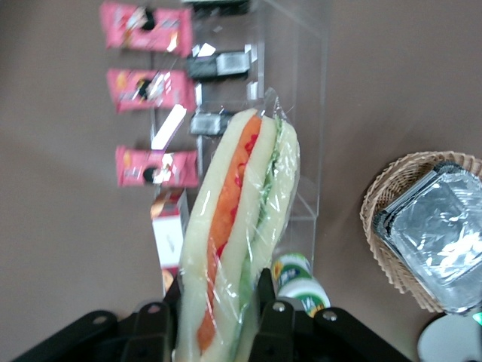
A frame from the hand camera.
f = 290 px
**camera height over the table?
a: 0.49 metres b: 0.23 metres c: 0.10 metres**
a

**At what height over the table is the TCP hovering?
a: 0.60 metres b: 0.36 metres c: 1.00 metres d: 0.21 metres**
b

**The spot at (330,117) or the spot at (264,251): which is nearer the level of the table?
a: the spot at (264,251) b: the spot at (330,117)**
b

